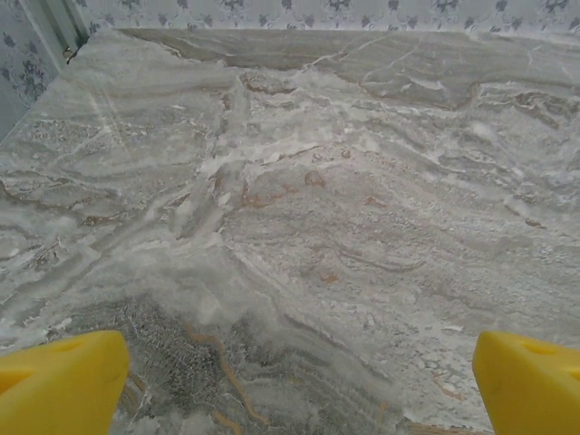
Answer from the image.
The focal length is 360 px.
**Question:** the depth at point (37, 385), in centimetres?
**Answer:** Roughly 6.5cm from the viewpoint.

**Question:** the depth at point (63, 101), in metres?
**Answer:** 0.302m.

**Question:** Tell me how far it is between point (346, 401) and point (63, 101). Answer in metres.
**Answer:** ~0.321m

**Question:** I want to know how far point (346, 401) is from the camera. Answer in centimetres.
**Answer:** Approximately 15.7cm.

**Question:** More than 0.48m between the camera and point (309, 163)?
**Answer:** No

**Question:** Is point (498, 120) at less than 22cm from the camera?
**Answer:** No

